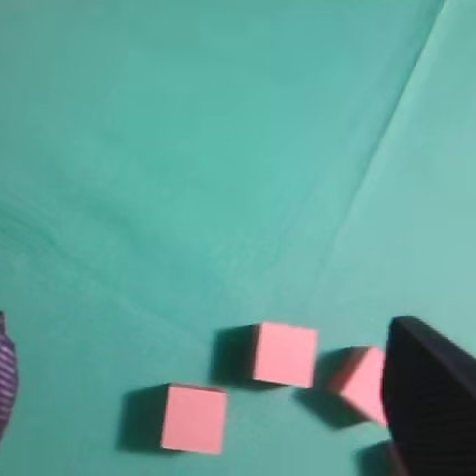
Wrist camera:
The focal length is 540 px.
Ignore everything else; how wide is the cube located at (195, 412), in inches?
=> 1.2 inches
